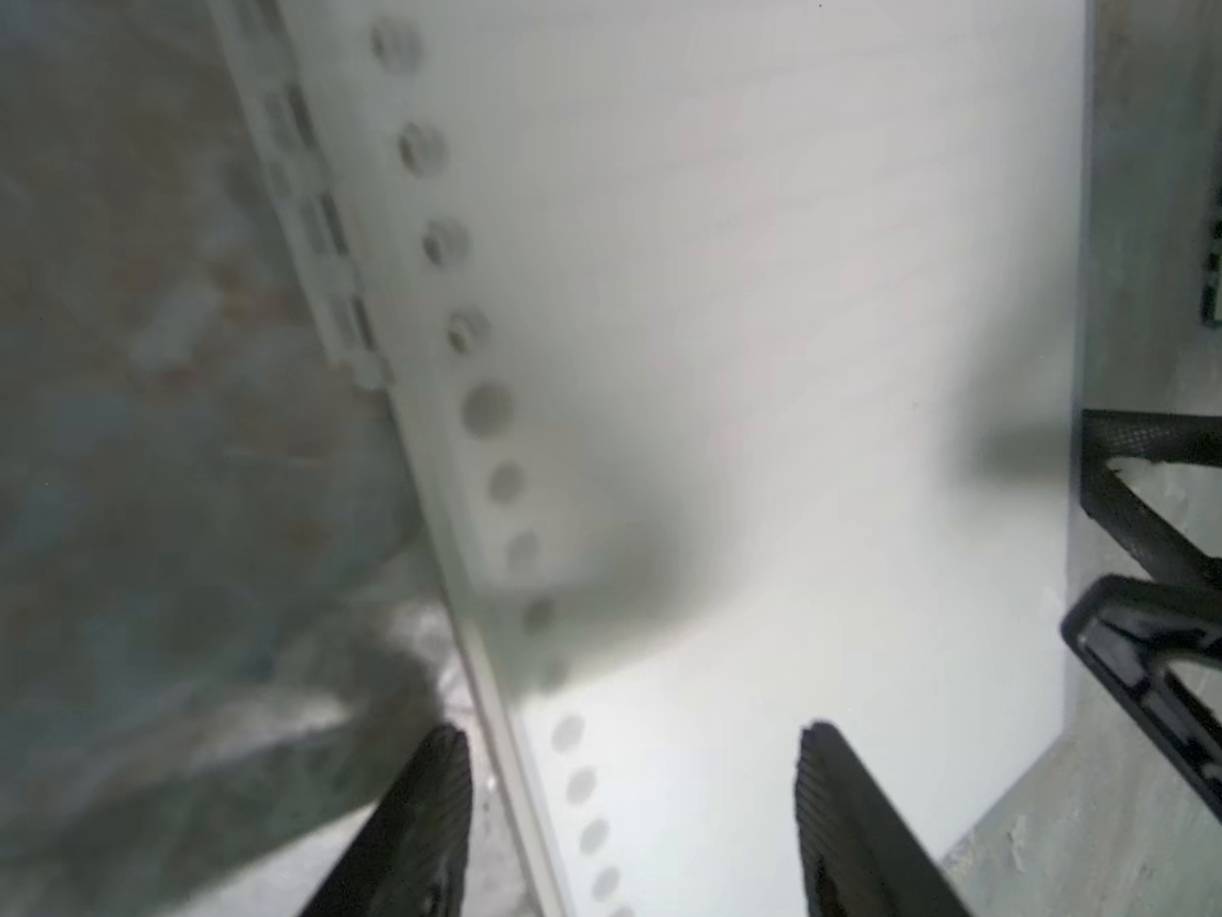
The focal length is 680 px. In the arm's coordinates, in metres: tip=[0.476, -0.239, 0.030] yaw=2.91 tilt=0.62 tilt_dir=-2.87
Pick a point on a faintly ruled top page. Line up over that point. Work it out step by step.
Faintly ruled top page: pixel (727, 214)
Going straight down, the gripper lands at: (575, 676)
Offset right in the picture ≈ 0.024 m
Offset up in the picture ≈ 0.068 m
Picture right, in the arm's axes = (cos(yaw), sin(yaw)) = (cos(2.91), sin(2.91)) = (-0.973, 0.230)
Picture up, in the arm's axes = (-sin(yaw), cos(yaw)) = (-0.230, -0.973)
Move = offset right × picture right + offset up × picture up = 0.024 × (-0.973, 0.230) + 0.068 × (-0.230, -0.973) = (-0.039, -0.061) m
Target = tip + move = (0.476, -0.239) + (-0.039, -0.061) = (0.437, -0.300) m
Distance to move = √((-0.039)² + (-0.061)²) = 0.072 m
Lined up before the move (within 0.02 m)? 0.072 ≥ 0.02, so no
